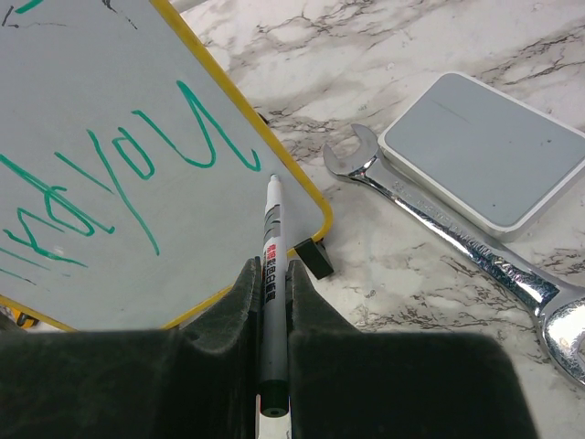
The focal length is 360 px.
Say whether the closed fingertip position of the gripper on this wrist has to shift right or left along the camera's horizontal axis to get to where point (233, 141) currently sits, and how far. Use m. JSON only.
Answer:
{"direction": "left", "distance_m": 0.027}

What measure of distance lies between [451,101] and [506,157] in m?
0.052

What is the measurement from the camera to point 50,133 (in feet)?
0.563

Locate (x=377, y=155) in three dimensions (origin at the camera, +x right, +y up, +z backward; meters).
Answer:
(0.059, 0.048, -0.256)

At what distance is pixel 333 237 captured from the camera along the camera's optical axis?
259mm

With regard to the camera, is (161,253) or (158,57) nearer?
(158,57)

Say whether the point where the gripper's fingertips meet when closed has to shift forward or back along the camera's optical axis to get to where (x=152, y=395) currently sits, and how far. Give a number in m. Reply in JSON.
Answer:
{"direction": "back", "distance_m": 0.112}

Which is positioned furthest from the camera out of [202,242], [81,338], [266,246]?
[202,242]

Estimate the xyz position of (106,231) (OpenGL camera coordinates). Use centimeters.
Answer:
(-11.3, -0.6, -21.3)

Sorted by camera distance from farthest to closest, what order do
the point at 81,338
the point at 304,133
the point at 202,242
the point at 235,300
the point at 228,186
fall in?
the point at 304,133 → the point at 202,242 → the point at 228,186 → the point at 235,300 → the point at 81,338

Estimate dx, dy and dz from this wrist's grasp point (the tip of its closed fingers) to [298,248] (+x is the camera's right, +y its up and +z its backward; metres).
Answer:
(0.008, 0.003, -0.083)

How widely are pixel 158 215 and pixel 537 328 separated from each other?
0.217m

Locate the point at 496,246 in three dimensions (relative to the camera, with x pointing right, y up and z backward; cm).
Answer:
(11.6, -1.4, -20.5)

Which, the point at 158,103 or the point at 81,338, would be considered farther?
the point at 158,103

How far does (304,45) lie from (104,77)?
22.7 cm

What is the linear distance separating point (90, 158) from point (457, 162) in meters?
0.206

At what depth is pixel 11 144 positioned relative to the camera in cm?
17.2

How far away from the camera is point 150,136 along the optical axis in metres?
0.180

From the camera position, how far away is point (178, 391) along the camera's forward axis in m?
0.045

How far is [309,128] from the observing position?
302 mm

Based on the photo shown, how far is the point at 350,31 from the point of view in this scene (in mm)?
317

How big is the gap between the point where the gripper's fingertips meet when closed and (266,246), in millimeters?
14

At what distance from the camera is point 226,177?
0.201 meters

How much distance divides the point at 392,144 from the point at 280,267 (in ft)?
0.458

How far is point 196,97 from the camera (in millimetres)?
171

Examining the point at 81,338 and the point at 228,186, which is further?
the point at 228,186

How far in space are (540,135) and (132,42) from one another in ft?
0.702
